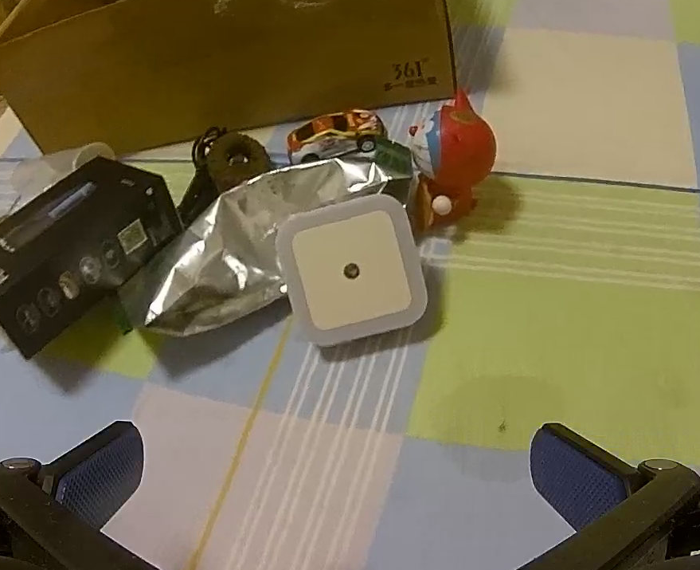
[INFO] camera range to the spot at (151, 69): 37.5 centimeters
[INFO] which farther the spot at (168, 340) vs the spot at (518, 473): the spot at (168, 340)
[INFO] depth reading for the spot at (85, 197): 32.3 centimeters
